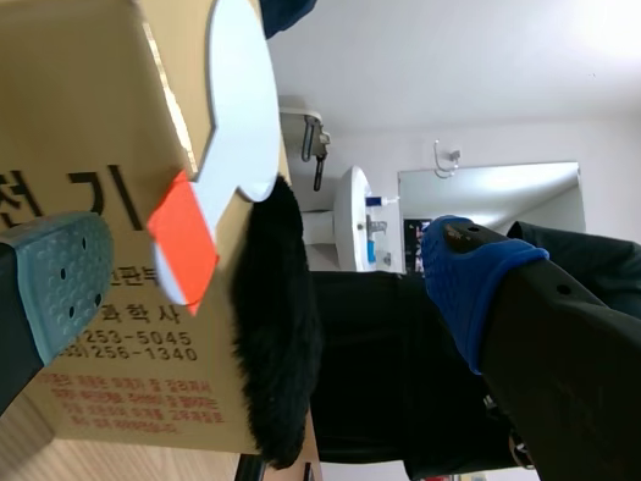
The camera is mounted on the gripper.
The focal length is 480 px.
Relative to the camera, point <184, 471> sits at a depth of 35 centimeters.
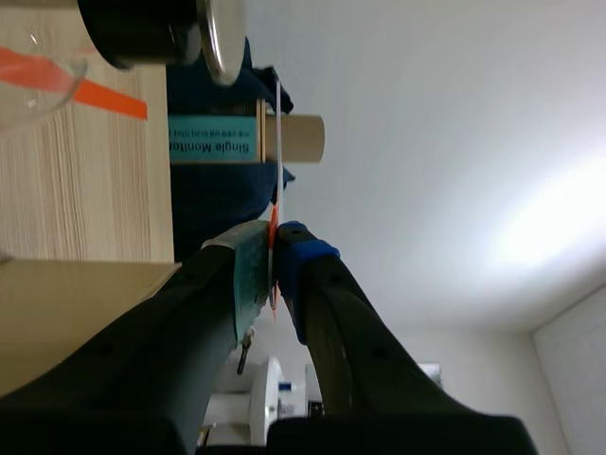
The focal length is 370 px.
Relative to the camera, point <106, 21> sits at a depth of 11 centimeters.
